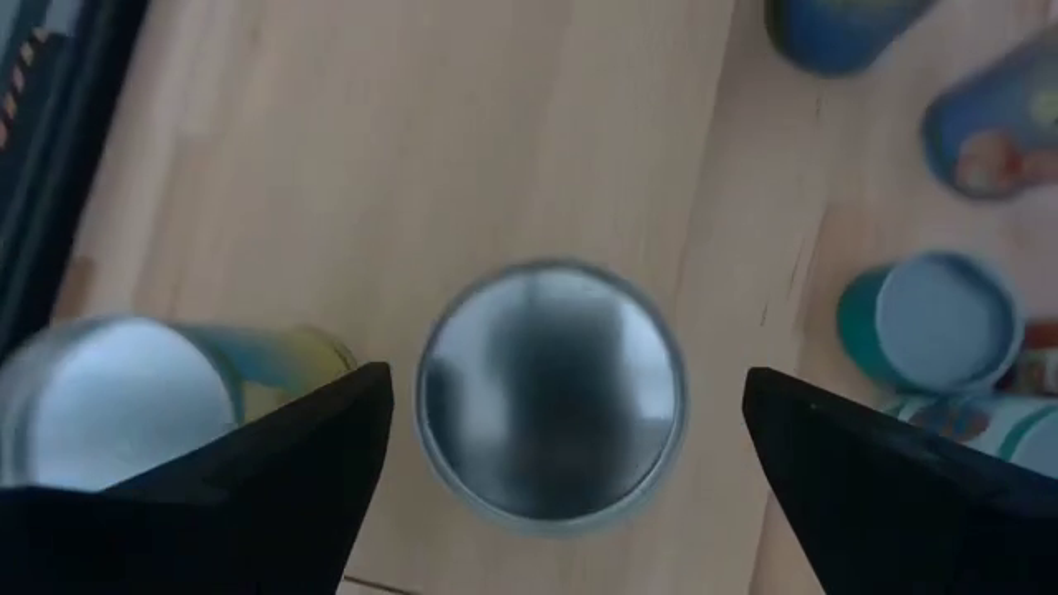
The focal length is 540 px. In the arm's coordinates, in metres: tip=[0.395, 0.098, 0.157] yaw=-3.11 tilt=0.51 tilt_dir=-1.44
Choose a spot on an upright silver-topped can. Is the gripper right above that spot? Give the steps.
Upright silver-topped can: pixel (549, 412)
Spot straight below the gripper: (579, 395)
Gap right in the image ≈ -0.007 m
Gap up in the image ≈ -0.004 m
Image right, in the arm's axes = (cos(yaw), sin(yaw)) = (cos(-3.11), sin(-3.11)) = (-1.000, -0.032)
Image up, in the arm's axes = (-sin(yaw), cos(yaw)) = (0.032, -1.000)
Move = gap right × image right + gap up × image up = -0.007 × (-1.000, -0.032) + (-0.004) × (0.032, -1.000) = (0.007, 0.004) m
New position = tip + move = (0.395, 0.098) + (0.007, 0.004) = (0.402, 0.102) m
Distance to move = √(0.007² + 0.004²) = 0.008 m
Lined up (within 0.02 m)? 0.008 < 0.02, so yes
